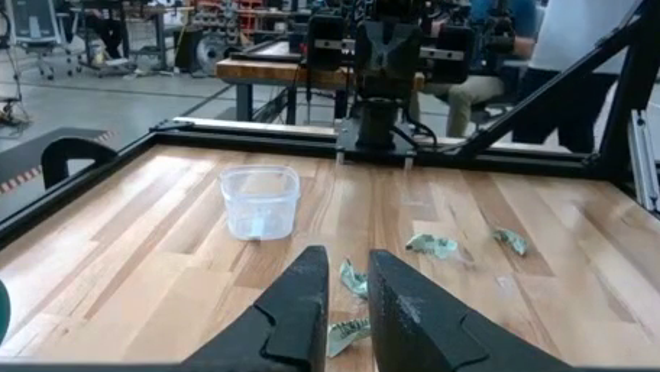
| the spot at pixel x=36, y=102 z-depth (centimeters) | 396.6 |
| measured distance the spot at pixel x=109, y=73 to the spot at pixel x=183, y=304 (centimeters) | 544.3 |
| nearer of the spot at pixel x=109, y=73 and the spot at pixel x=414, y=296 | spot at pixel x=414, y=296 |
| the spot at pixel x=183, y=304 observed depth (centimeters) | 38.7 |
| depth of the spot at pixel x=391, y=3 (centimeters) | 55.0 |
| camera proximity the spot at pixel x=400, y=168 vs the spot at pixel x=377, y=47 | spot at pixel x=377, y=47 |
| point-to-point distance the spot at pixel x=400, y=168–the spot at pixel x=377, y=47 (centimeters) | 26.2 |
